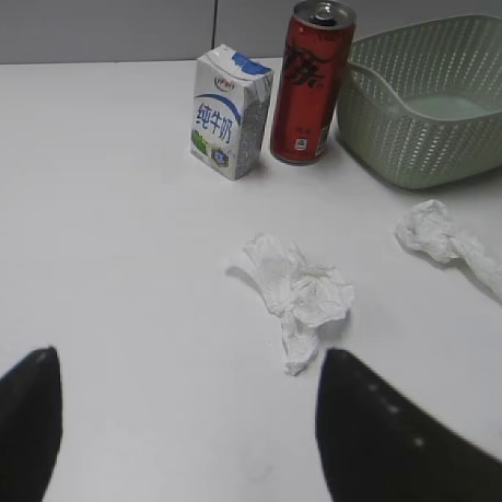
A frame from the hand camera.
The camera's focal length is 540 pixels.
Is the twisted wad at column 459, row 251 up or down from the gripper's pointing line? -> Down
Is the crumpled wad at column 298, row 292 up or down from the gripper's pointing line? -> Down
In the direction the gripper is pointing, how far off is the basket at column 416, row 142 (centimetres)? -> Approx. 37.4 centimetres
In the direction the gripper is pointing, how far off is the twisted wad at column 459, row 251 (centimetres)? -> Approx. 32.1 centimetres
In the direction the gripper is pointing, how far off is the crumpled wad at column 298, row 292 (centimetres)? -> Approx. 27.9 centimetres
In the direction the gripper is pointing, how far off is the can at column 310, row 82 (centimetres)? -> Approx. 40.9 centimetres
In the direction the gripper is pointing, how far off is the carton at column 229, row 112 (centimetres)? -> Approx. 40.8 centimetres
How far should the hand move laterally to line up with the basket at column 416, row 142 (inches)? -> Right by 8.0 inches
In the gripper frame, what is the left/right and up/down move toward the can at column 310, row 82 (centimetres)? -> Right by 11.4 centimetres, up by 4.1 centimetres
